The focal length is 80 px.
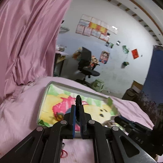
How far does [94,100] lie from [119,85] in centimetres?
233.7

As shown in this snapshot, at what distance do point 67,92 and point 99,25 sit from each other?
225.2cm

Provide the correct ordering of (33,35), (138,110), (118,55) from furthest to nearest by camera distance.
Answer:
(118,55)
(33,35)
(138,110)

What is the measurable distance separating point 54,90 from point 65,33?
1991mm

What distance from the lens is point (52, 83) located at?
345mm

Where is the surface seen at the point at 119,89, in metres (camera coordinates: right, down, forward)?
(1.331, 0.260, 2.454)

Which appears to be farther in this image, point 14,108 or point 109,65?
point 109,65

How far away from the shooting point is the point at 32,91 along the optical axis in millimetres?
274

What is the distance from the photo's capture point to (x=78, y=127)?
0.196 m

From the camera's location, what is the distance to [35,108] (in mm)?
199

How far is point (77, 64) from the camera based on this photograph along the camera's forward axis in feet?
6.832

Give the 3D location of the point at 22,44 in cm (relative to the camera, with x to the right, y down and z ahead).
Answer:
(-54.3, -36.0, 50.1)

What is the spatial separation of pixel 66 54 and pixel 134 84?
172.0 cm

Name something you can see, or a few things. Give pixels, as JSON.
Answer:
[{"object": "red hair band", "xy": [64, 153]}, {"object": "black hair tie", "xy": [78, 100]}]

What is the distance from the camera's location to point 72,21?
1.653 meters

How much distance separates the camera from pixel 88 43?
6.293 feet

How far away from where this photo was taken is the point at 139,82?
2.465 meters

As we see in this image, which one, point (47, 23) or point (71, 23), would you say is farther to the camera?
point (71, 23)
